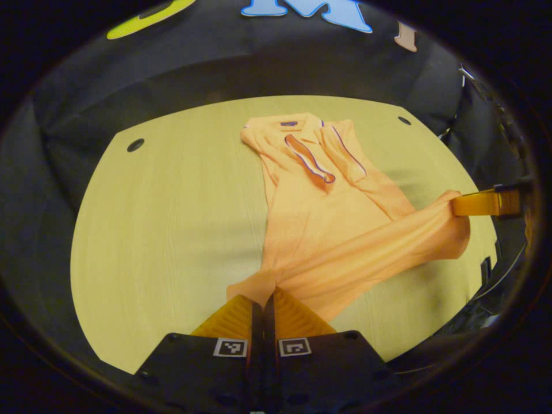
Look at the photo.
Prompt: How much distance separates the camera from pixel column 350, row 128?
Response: 37.1 cm

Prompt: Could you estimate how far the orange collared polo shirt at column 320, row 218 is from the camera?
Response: 26.1 cm

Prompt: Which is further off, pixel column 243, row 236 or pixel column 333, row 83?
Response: pixel column 333, row 83

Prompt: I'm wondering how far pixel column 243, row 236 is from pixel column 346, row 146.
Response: 27.4 cm

